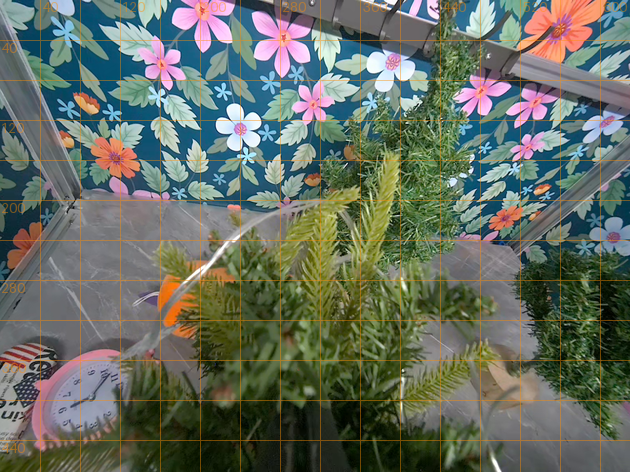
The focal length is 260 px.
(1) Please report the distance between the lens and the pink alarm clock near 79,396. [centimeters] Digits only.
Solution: 31.2
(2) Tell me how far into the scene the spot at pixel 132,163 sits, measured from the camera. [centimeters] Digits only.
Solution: 53.4
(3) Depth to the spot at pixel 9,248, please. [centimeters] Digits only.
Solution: 43.3
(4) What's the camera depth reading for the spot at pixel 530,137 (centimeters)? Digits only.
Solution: 59.8
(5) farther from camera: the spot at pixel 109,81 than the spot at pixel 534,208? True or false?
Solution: false
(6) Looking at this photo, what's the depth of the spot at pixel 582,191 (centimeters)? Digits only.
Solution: 69.3
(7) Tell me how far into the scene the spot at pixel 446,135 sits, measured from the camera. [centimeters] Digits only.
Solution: 32.5
